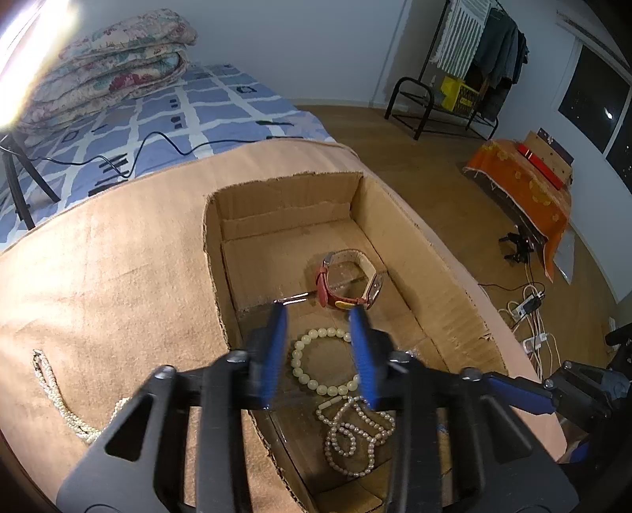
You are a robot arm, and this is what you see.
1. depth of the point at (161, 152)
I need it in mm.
339 millimeters
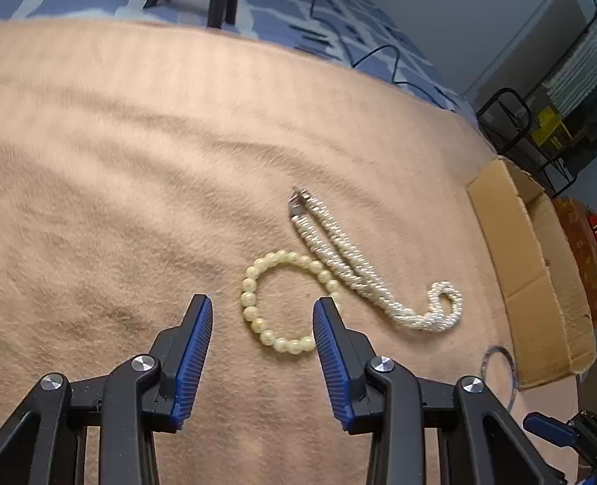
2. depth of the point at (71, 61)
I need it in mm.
167 millimeters
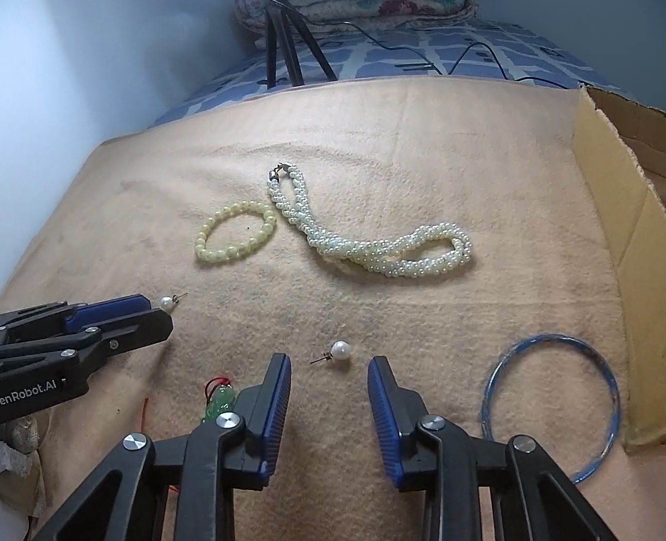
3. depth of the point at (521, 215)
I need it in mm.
166 millimeters
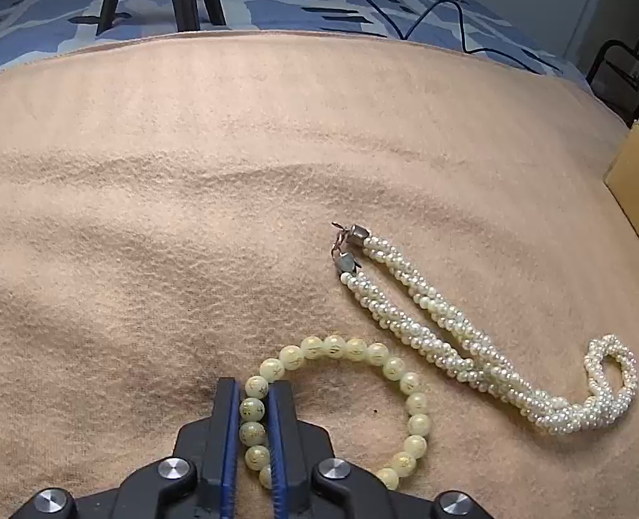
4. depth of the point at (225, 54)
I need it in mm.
235 millimeters
